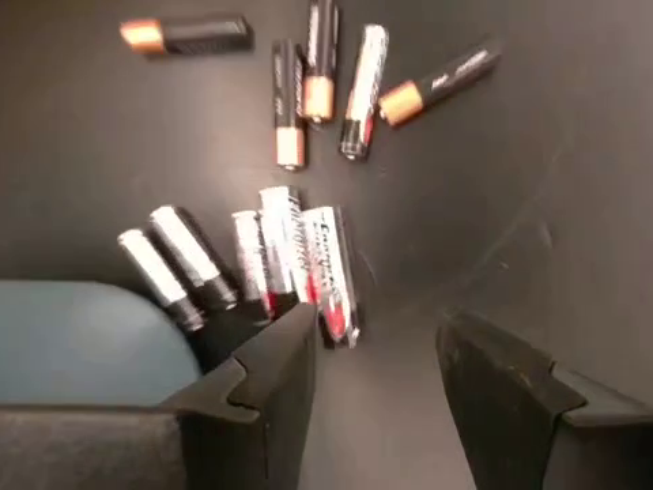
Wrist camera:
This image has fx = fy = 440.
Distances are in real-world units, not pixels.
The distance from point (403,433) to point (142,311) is eleven centimetres.
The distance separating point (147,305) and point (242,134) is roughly seven centimetres.
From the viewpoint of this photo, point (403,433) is sixteen centimetres away.
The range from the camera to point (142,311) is seventeen centimetres.
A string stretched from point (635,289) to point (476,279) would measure five centimetres.
